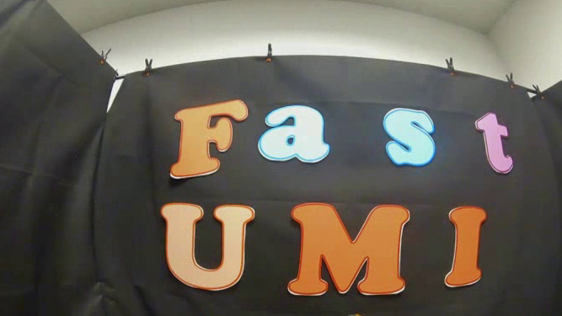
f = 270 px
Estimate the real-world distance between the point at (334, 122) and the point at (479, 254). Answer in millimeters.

674 mm.

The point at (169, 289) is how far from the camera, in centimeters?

65.9 cm.

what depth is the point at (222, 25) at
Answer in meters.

2.062 m.

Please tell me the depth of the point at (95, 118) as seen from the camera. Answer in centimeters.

86.5 cm.

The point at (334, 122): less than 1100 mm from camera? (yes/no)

Yes.

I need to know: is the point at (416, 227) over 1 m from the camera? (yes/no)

No.

